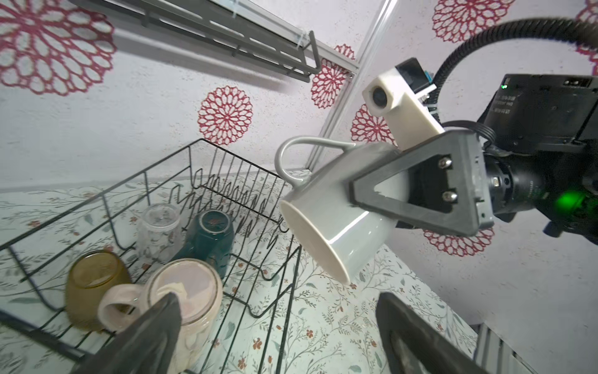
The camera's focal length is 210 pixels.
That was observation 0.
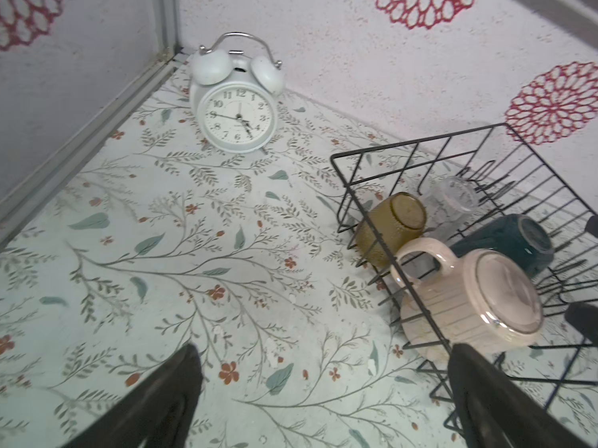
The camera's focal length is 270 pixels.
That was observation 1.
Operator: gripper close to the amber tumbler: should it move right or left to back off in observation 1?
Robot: Left
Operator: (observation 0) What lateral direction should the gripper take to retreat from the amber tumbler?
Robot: Right
